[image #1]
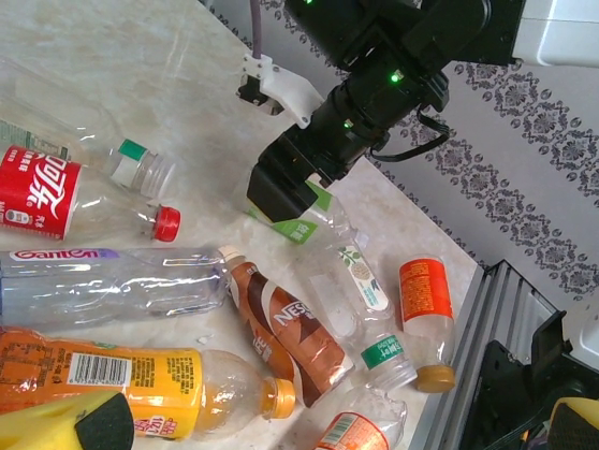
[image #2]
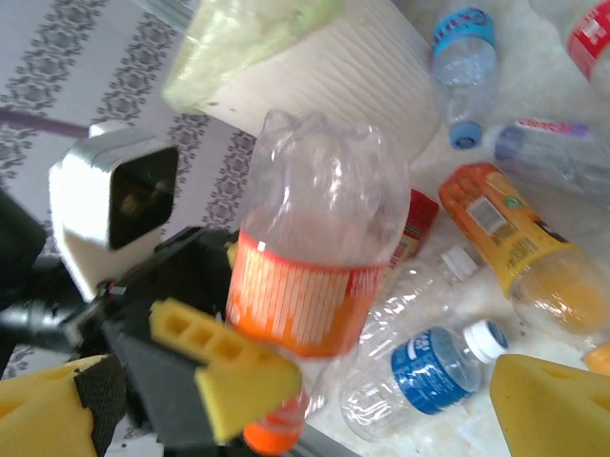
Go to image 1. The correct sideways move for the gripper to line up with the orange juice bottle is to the left.
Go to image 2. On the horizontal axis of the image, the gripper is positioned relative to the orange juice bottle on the left.
